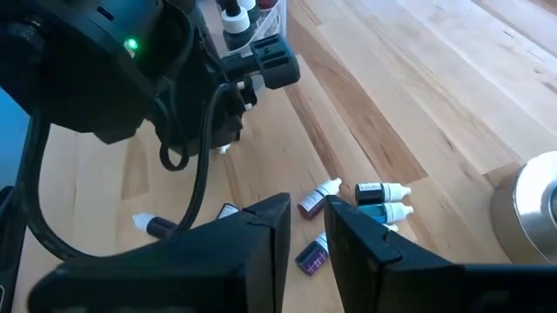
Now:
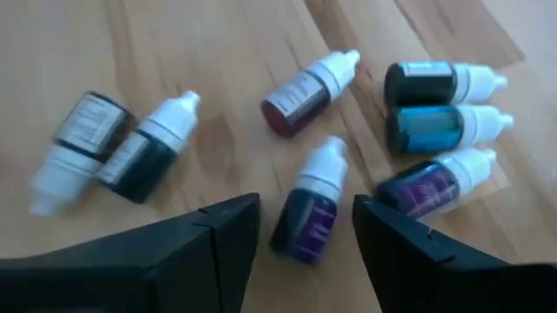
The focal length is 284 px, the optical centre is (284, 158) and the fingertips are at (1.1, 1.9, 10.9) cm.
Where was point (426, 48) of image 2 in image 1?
[377, 171]
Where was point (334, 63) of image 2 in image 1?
[328, 186]
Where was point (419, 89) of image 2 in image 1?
[367, 196]
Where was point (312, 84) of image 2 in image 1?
[318, 196]
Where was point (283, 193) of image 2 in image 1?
[307, 244]
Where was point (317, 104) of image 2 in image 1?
[321, 204]
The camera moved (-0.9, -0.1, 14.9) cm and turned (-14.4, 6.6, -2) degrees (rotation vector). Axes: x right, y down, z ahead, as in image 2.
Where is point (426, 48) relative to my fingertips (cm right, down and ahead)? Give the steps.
Match in image 1: (377, 171)
Lens distortion: small
Corrected for the turn = (377, 171) rotated by (14.4, -6.6, 2) degrees = (344, 102)
Parallax in x = 344 - 426 = -82 px
Pixels from centre = 344 - 284 = 60 px
Depth = (focal length * move right - pixels from centre * move ahead) / parallax = (284 * (-0.9) - 60 * 14.9) / (-82) = (-255.6 - 894) / (-82) = -1149.6 / (-82) = 14.0 cm
Right of the camera = (x - centre x) * depth / focal length = (426 - 284) * 14.0 / 284 = 7.0 cm
Down from the camera = (y - centre y) * depth / focal length = (48 - 158) * 14.0 / 284 = -5.4 cm
Offset = (right, down, depth) - fingertips = (7.0, -5.4, 14.0) - (1.1, 1.9, 10.9) = (5.9, -7.3, 3.1) cm
Between the fingers? no
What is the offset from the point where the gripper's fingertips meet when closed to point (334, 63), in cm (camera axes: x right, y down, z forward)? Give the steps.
Match in image 1: (328, 186)
Lens distortion: small
Corrected for the turn = (328, 186) rotated by (14.4, -6.6, 2) degrees = (295, 115)
Parallax in y = 115 - 63 = 52 px
Pixels from centre = 115 - 158 = -43 px
Depth = (focal length * move down - pixels from centre * move ahead) / parallax = (284 * (-0.1) - (-43) * 14.9) / 52 = (-28.4 - (-640.7)) / 52 = 612.3 / 52 = 11.8 cm
Right of the camera = (x - centre x) * depth / focal length = (334 - 284) * 11.8 / 284 = 2.1 cm
Down from the camera = (y - centre y) * depth / focal length = (63 - 158) * 11.8 / 284 = -3.9 cm
Offset = (right, down, depth) - fingertips = (2.1, -3.9, 11.8) - (1.1, 1.9, 10.9) = (1.0, -5.8, 0.9) cm
Between the fingers? no
